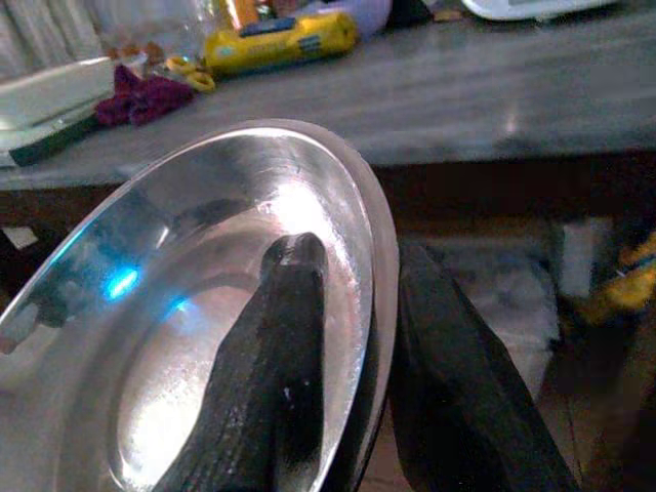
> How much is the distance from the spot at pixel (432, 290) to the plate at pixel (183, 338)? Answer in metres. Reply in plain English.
About 0.121 m.
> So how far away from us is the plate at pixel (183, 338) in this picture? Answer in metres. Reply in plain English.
Roughly 0.162 m from the viewpoint.
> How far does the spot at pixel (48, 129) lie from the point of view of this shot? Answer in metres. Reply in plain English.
It's 0.563 m away.
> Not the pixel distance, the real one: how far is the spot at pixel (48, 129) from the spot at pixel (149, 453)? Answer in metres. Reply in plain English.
Approximately 0.578 m.
